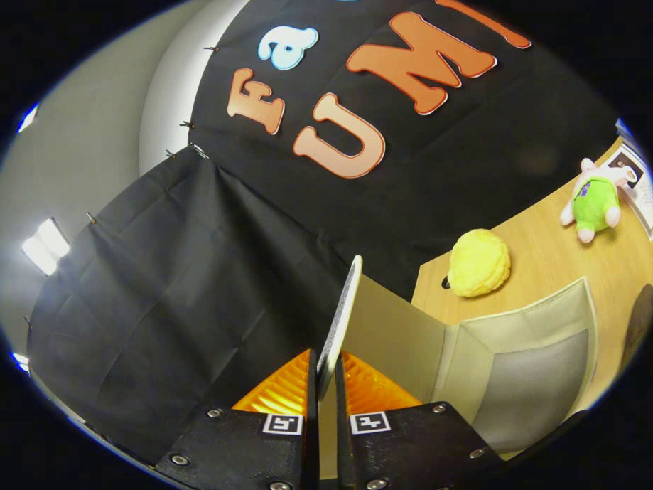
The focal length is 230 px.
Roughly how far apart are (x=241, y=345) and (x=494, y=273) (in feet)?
2.649

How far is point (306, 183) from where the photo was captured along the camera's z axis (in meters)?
0.917

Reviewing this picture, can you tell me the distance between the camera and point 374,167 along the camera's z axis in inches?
28.42

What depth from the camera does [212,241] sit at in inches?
34.92

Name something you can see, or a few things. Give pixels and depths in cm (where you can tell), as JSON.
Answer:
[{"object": "table", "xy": [545, 263]}, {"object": "round plush", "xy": [479, 262], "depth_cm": 39.6}, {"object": "plush toy", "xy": [596, 199]}, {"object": "storage box", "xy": [524, 358]}]

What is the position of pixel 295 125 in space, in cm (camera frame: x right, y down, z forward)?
(-11.0, -50.3, 74.6)

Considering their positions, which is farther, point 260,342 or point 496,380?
point 260,342

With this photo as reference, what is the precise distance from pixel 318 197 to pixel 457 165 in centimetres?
55.4

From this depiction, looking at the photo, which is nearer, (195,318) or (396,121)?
(396,121)

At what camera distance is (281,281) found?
2.897ft

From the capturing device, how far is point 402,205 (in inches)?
30.12

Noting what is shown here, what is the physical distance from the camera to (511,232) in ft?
1.565

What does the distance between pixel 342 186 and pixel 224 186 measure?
1.930 feet

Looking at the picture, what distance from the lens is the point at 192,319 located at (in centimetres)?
72.2

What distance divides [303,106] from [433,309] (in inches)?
33.18

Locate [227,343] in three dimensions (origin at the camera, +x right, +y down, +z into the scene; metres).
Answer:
(-0.358, 0.403, 0.712)

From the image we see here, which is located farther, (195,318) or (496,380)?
(195,318)

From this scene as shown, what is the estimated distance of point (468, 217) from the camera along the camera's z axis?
0.647 meters
